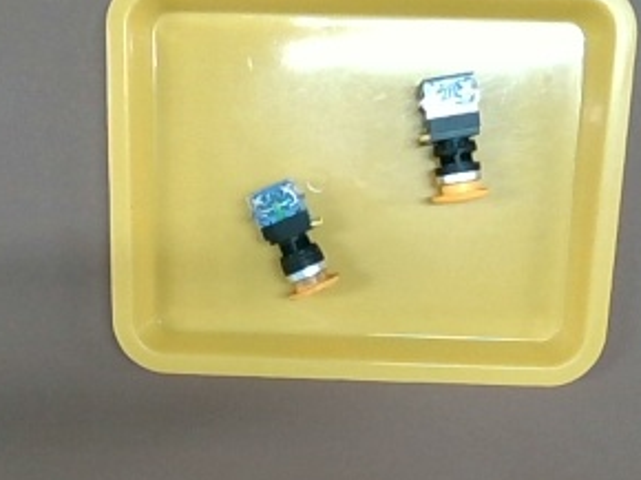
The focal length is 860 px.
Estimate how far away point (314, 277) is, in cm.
57.0
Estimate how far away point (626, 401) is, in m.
0.604
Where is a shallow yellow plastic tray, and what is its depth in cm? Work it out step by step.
Position in the image: (253, 76)
Edges: (110, 170), (619, 181)
Size in pixels = √((619 − 110)² + (181 − 170)²) = 509 px
Physical size ≈ 33.2 cm
Depth = focal length × physical size / size in pixels = 860 × 33.2 / 509 = 56.1 cm
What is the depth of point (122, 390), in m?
0.622
